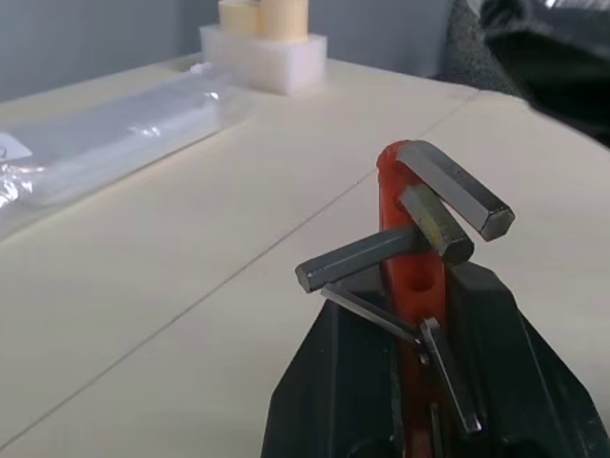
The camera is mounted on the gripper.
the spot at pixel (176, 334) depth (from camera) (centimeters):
27.5
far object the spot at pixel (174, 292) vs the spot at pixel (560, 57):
spot at pixel (174, 292)
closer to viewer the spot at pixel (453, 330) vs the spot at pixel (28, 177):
spot at pixel (453, 330)
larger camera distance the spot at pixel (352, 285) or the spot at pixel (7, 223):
spot at pixel (7, 223)
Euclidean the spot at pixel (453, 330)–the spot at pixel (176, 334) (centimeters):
22.1
